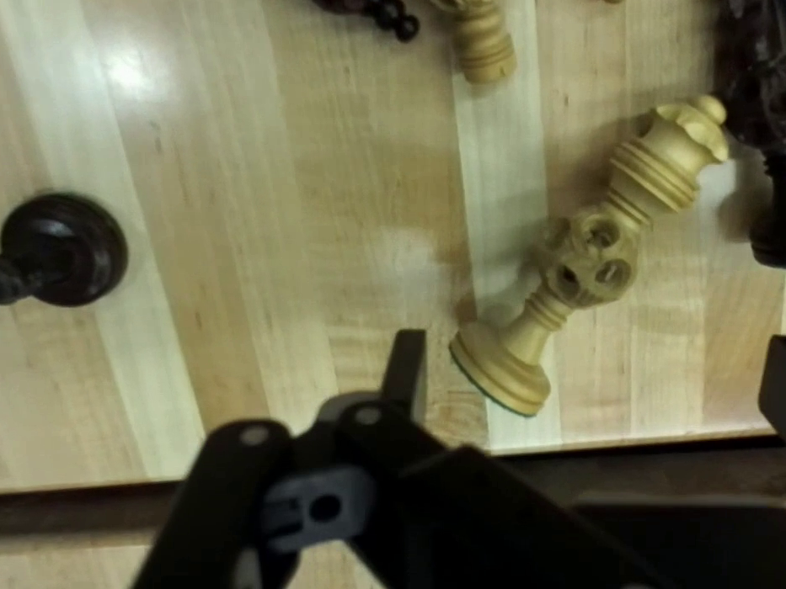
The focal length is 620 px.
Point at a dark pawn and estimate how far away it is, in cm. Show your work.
Pixel: (59, 263)
Opposite edges: (48, 302), (50, 194)
Apparent size = √((50 − 48)² + (302 − 194)²) = 108 px
Physical size ≈ 3.4 cm
Distance from the camera = focal length × physical size ÷ apparent size = 620 × 3.4 ÷ 108 = 19.5 cm
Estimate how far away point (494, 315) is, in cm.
21.1
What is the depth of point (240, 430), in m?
0.104
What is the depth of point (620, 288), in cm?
18.0
